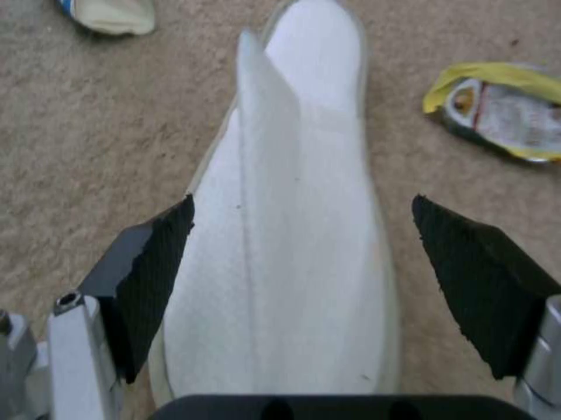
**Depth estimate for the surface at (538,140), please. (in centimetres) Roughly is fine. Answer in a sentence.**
The surface at (538,140) is at a depth of 20 cm.

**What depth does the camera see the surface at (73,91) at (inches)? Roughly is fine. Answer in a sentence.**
From where the picture was taken, the surface at (73,91) is about 7 in away.

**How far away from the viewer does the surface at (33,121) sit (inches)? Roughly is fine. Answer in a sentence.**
In this image, the depth of the surface at (33,121) is roughly 7 in.

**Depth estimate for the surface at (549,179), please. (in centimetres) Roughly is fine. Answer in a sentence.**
The surface at (549,179) appears at a camera distance of 19 cm.

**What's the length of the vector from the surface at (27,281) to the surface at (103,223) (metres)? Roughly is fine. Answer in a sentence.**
Measured point to point, the surface at (27,281) and the surface at (103,223) are 0.04 m apart.

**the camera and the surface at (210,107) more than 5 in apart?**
Yes.

